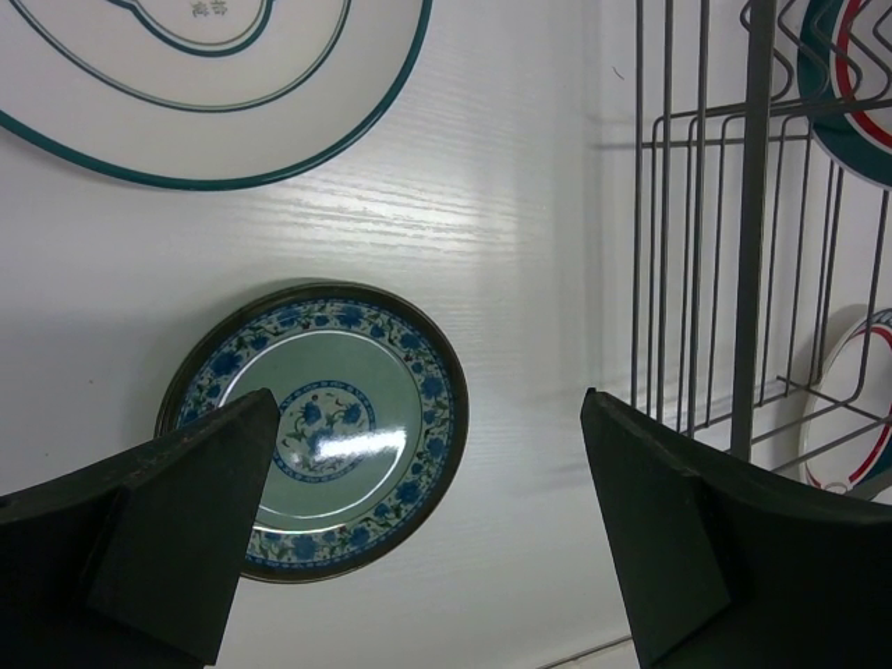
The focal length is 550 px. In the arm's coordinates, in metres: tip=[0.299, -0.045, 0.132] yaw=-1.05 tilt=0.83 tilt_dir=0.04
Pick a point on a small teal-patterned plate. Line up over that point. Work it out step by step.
Small teal-patterned plate: at (364, 375)
Going straight down, the gripper lands at: (316, 338)
Offset right in the picture ≈ 0.024 m
Offset up in the picture ≈ -0.022 m
Picture right, in the arm's axes = (cos(yaw), sin(yaw)) = (cos(-1.05), sin(-1.05)) = (0.498, -0.867)
Picture up, in the arm's axes = (-sin(yaw), cos(yaw)) = (0.867, 0.498)
Move = offset right × picture right + offset up × picture up = 0.024 × (0.498, -0.867) + (-0.022) × (0.867, 0.498) = (-0.007, -0.032) m
New position = tip + move = (0.299, -0.045) + (-0.007, -0.032) = (0.292, -0.077) m
Length of the move = √((-0.007)² + (-0.032)²) = 0.033 m
Already lined up (within 0.02 m)? 0.033 ≥ 0.02, so no
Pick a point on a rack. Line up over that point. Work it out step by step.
Rack: at (744, 208)
Going straight down, the gripper lands at: (316, 338)
Offset right in the picture ≈ 0.165 m
Offset up in the picture ≈ 0.058 m
Picture right, in the arm's axes = (cos(yaw), sin(yaw)) = (cos(-1.05), sin(-1.05)) = (0.498, -0.867)
Picture up, in the arm's axes = (-sin(yaw), cos(yaw)) = (0.867, 0.498)
Move = offset right × picture right + offset up × picture up = 0.165 × (0.498, -0.867) + 0.058 × (0.867, 0.498) = (0.132, -0.114) m
New position = tip + move = (0.299, -0.045) + (0.132, -0.114) = (0.431, -0.159) m
Length of the move = √(0.132² + (-0.114)²) = 0.174 m
Already lined up (within 0.02 m)? 0.174 ≥ 0.02, so no
